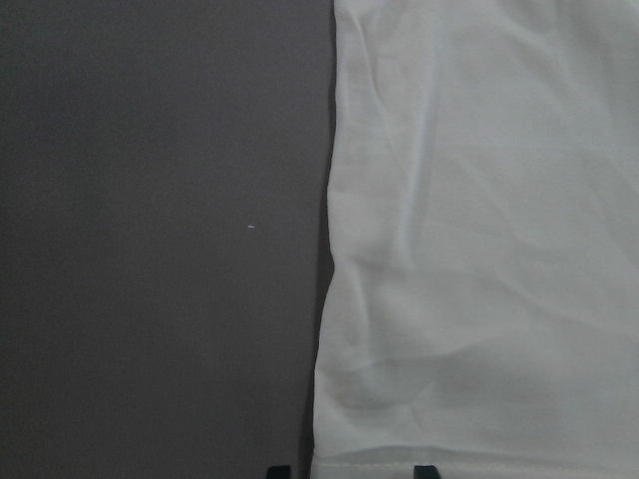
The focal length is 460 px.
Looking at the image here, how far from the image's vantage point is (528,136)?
0.180 meters

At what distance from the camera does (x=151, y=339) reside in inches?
6.40

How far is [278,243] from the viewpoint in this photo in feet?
0.555

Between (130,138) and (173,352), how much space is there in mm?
79

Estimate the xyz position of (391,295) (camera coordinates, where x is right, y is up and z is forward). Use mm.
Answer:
(26, -20, 169)

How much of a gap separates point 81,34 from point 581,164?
19.5 centimetres

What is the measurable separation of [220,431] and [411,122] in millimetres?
132

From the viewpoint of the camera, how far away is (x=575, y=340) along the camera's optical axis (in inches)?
6.83

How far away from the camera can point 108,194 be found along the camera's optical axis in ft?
0.545

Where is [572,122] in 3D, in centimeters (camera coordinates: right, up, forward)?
(9.9, 4.7, 18.2)

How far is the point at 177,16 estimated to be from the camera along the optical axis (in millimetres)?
174

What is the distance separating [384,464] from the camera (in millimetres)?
163

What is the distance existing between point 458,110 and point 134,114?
12.1 centimetres

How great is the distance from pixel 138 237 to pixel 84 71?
64mm

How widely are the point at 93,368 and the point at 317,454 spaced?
83 mm

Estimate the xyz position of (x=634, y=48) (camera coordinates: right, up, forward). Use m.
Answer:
(0.126, 0.078, 0.184)

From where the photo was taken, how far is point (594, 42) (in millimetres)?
184

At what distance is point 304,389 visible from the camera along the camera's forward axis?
16.5cm
